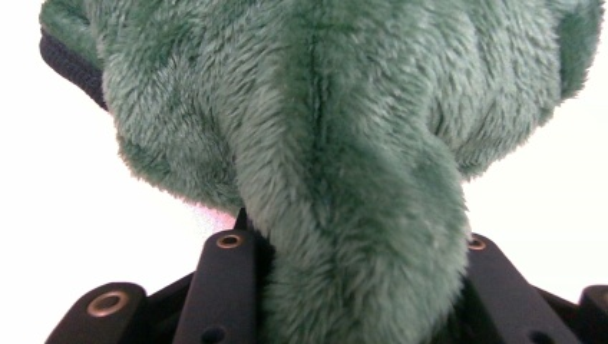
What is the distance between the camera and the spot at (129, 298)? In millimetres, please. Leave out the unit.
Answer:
61
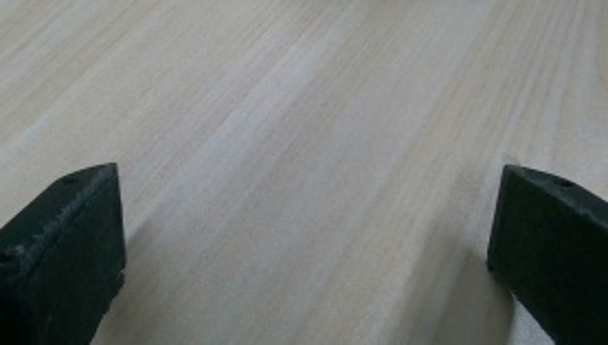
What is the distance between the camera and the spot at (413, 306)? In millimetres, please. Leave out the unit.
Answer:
102
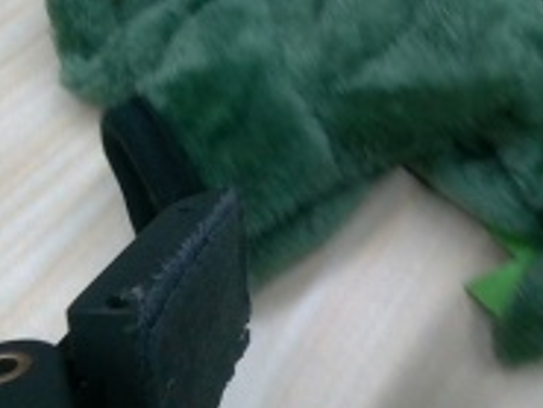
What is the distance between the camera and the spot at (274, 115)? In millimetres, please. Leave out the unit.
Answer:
151
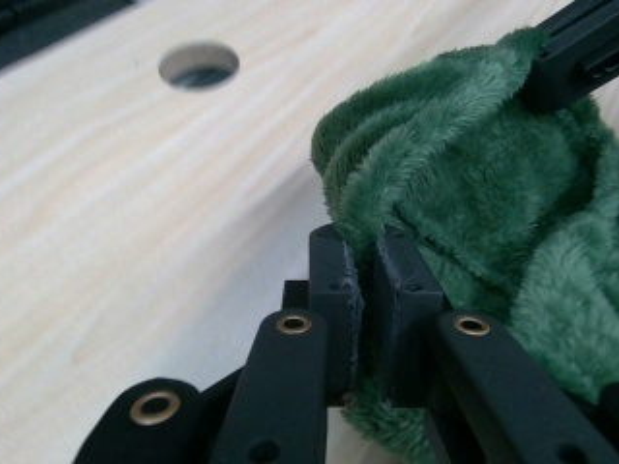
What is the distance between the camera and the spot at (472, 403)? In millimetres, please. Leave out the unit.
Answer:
55
